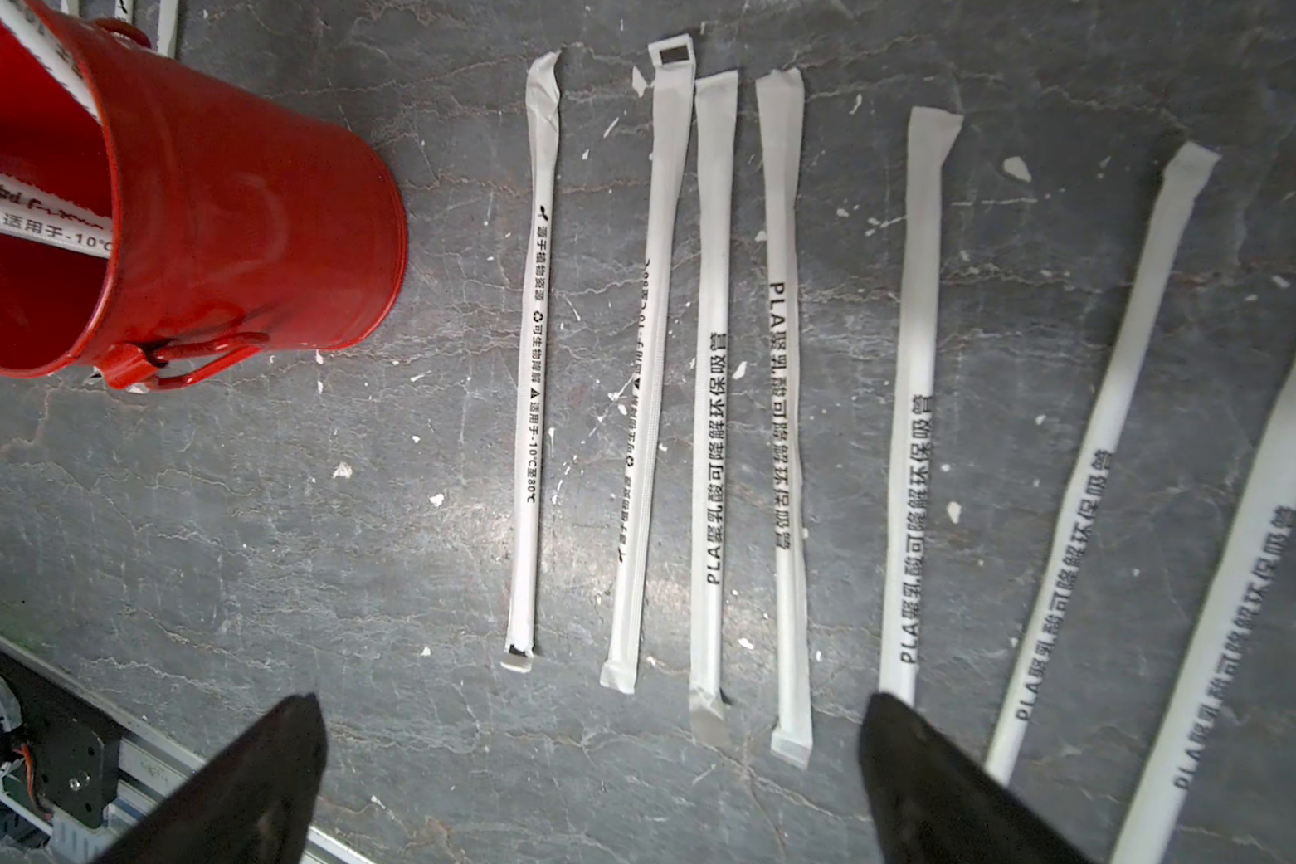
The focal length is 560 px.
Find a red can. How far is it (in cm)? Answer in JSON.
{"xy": [250, 200], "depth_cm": 16.9}
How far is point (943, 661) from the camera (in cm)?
20.0
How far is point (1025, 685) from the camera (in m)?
0.19
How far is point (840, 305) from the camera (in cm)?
19.4
